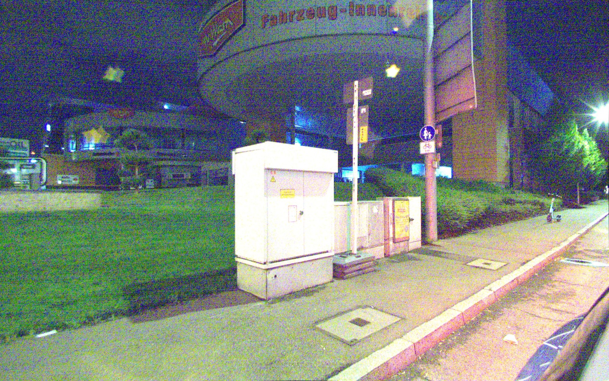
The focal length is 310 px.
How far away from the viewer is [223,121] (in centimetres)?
5299

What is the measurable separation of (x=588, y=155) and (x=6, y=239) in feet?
124

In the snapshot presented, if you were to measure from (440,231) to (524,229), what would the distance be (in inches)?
145

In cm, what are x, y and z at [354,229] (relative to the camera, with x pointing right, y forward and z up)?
(91, 532, -69)

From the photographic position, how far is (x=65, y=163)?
176ft

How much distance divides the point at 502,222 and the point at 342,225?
10303 millimetres

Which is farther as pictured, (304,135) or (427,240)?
(304,135)

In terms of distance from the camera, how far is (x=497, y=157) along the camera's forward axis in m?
23.8

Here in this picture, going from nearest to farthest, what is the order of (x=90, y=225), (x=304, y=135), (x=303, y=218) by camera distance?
(x=303, y=218) < (x=90, y=225) < (x=304, y=135)

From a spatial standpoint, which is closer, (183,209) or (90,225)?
(90,225)

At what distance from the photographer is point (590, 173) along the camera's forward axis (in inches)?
1086

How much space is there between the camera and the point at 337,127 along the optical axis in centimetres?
5083

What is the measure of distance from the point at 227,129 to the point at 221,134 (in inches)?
59.2

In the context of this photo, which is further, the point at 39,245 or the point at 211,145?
the point at 211,145

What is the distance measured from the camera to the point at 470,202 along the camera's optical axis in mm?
10374

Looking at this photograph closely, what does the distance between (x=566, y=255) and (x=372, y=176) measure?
1055 centimetres

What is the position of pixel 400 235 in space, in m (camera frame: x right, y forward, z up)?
(2.14, 6.75, -1.00)

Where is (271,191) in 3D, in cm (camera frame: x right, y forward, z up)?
(-36, 395, -6)

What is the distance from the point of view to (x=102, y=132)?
5350 centimetres

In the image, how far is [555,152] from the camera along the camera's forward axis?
3066cm

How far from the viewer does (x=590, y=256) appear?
7029 millimetres

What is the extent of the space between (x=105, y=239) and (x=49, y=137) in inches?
2412

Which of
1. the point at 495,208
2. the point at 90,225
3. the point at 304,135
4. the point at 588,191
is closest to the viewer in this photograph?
the point at 90,225
